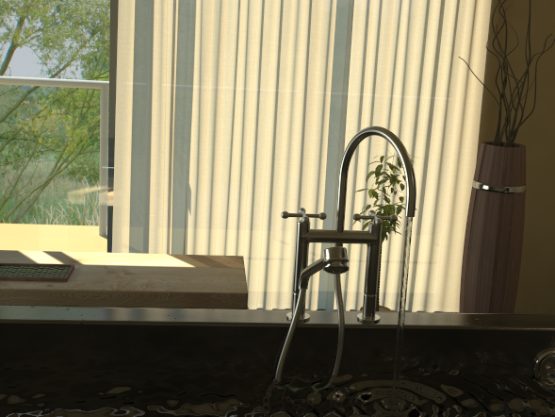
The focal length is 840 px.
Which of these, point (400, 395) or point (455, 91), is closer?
point (400, 395)

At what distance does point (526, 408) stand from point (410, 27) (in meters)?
2.49

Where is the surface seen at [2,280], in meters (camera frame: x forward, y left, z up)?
(3.20, 1.03, -0.27)

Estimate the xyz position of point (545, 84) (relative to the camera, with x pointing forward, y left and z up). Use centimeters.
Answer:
(406, -132, 61)

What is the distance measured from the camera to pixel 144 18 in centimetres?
381

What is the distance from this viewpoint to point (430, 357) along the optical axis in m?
1.92

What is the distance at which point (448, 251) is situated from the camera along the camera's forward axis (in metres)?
4.17

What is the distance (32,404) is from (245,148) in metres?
2.39

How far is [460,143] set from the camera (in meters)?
4.05

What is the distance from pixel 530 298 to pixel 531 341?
2.48m

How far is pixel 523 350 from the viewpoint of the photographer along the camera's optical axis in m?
1.93

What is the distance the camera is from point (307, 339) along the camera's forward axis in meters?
1.88

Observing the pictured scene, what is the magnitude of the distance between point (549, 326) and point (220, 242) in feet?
7.67

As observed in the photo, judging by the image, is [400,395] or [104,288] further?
[104,288]

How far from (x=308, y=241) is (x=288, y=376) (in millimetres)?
308

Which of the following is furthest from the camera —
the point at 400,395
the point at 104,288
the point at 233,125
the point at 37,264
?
the point at 233,125

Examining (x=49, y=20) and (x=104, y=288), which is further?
(x=49, y=20)

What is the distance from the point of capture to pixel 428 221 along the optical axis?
13.6 feet

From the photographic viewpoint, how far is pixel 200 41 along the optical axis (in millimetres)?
3858

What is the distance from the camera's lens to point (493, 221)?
336 centimetres

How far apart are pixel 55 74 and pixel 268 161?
3.63ft

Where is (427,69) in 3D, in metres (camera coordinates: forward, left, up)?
(3.95, -0.72, 0.66)

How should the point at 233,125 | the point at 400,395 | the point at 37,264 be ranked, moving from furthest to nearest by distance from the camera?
the point at 233,125, the point at 37,264, the point at 400,395
